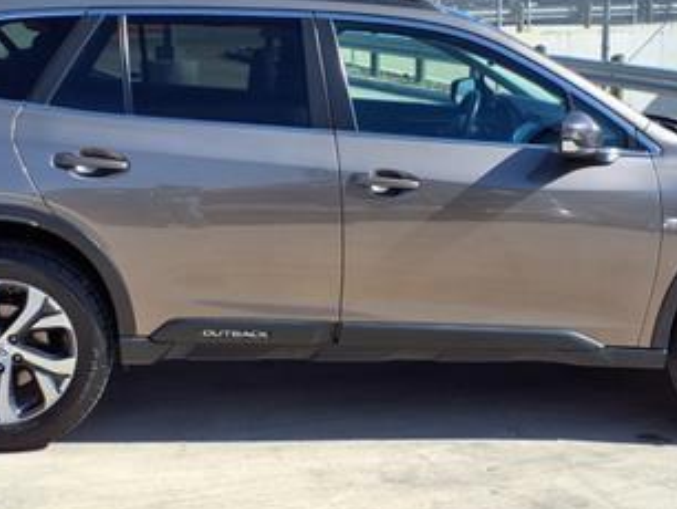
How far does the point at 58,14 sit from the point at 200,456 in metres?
1.74

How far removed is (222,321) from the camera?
435cm

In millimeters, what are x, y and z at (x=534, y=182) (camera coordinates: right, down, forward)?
(717, -264, 4304)

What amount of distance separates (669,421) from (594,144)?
1.32 metres

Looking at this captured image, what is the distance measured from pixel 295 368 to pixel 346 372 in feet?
0.79

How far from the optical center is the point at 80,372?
4335mm

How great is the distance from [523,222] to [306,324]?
88cm

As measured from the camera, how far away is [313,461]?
4.42 meters

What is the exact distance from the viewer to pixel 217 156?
4252 mm

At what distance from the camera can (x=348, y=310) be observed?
14.4ft

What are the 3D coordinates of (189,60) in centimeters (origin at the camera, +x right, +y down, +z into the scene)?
(-56, -73, 439)

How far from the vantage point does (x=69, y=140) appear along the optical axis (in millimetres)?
4232

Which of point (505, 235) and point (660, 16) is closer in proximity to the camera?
point (505, 235)

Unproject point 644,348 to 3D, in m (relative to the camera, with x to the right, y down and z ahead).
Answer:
(1.16, 0.35, 4.49)

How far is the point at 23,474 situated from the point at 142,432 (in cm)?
55

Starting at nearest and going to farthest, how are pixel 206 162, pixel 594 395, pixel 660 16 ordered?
pixel 206 162, pixel 594 395, pixel 660 16

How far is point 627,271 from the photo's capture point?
14.4 ft

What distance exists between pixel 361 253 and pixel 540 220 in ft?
2.19

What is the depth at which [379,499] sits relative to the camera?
161 inches

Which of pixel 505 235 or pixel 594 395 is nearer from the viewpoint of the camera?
pixel 505 235

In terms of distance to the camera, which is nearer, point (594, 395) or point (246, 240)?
point (246, 240)

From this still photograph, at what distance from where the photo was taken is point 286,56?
442 centimetres

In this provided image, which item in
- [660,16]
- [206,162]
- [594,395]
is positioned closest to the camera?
[206,162]
